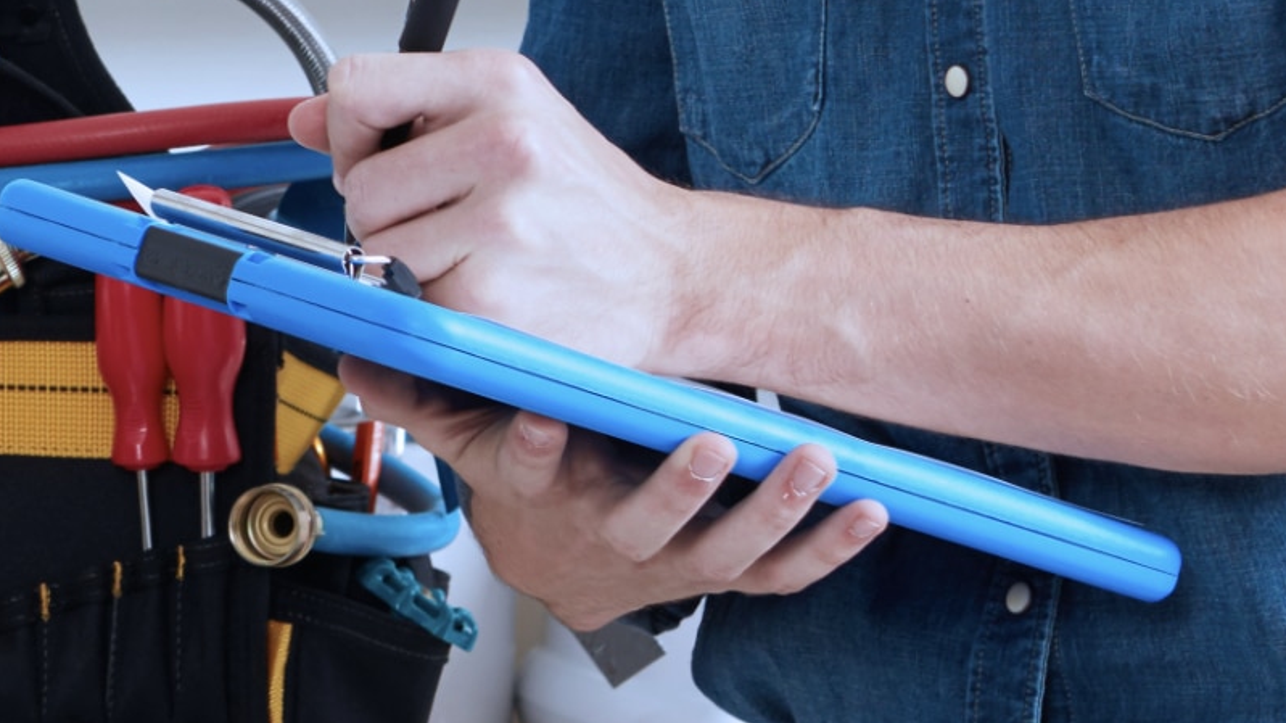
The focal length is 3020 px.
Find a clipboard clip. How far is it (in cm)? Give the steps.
Pixel: (272, 239)
Endpoints: (118, 176), (419, 282)
Span in the image = sqrt((419 - 118)^2 + (282 - 176)^2) = 319 px
True span ≈ 8.9 cm
Depth = focal length * true span / span in the image = 3020 * 8.9 / 319 = 84.3 cm
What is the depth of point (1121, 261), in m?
0.853
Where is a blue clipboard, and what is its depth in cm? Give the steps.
Pixel: (578, 390)
Endpoints: (4, 202), (1182, 567)
Span in the image = sqrt((1182 - 4)^2 + (567 - 202)^2) = 1233 px
True span ≈ 33.7 cm
Depth = focal length * true span / span in the image = 3020 * 33.7 / 1233 = 82.5 cm
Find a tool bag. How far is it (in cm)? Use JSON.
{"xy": [13, 614], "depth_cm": 108.6}
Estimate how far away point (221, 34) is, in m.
1.518
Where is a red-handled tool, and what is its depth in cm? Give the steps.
Pixel: (205, 384)
Endpoints: (201, 185), (205, 538)
Span in the image = sqrt((205 - 201)^2 + (538 - 185)^2) = 353 px
True span ≈ 12.6 cm
Depth = focal length * true span / span in the image = 3020 * 12.6 / 353 = 107.8 cm
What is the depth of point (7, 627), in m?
1.086
